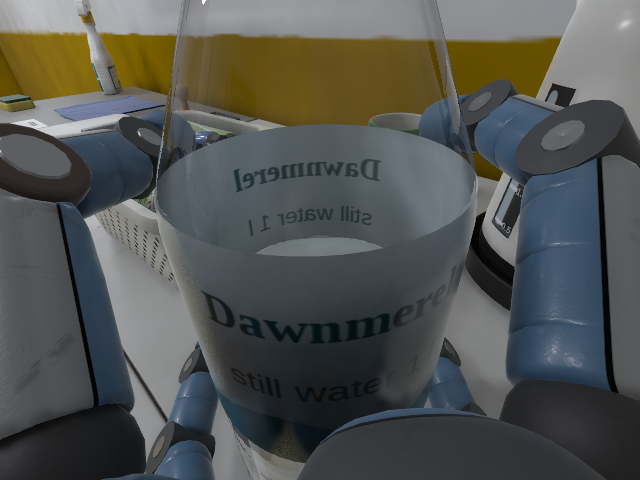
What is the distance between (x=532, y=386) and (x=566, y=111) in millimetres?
65

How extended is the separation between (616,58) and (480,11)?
294 mm

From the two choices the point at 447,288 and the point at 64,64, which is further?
the point at 64,64

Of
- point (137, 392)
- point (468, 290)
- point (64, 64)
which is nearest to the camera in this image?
point (137, 392)

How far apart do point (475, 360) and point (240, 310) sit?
222 mm

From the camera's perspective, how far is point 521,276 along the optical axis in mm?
65

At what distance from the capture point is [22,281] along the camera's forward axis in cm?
5.4

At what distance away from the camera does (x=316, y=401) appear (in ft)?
0.247

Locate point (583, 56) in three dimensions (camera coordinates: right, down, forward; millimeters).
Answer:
(160, -111, 200)

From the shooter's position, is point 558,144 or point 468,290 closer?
point 558,144

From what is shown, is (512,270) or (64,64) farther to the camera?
(64,64)

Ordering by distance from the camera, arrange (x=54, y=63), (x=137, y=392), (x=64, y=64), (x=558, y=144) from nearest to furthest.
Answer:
(x=558, y=144), (x=137, y=392), (x=64, y=64), (x=54, y=63)

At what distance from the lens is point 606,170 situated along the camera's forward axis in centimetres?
6.4

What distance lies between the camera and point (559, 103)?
21.6 cm

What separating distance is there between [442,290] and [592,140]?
44mm

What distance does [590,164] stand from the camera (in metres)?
0.067

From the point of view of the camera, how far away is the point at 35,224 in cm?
6.1

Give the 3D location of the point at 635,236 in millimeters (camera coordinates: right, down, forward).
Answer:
(54, -1, 57)

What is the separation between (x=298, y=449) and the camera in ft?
0.294

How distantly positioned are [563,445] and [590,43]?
24.5 centimetres

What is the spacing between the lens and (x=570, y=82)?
0.209m

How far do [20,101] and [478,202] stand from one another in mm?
1258

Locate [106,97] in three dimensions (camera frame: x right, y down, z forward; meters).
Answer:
(-0.716, -0.478, 1.105)
